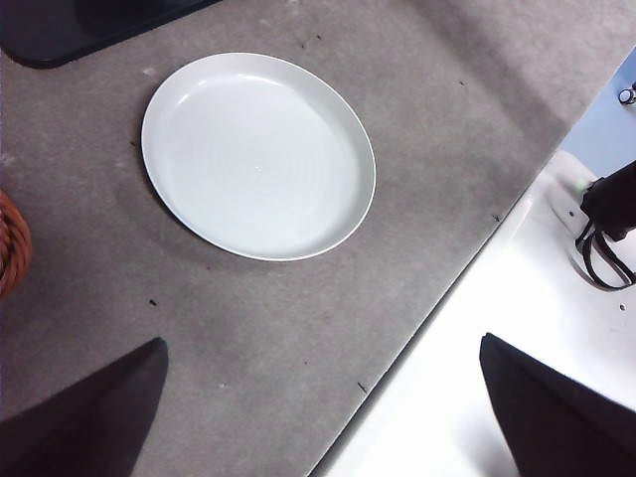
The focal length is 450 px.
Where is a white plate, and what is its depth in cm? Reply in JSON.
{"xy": [259, 154], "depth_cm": 36.9}
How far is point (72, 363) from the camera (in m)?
0.273
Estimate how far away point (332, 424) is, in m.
0.314
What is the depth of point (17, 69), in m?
0.327
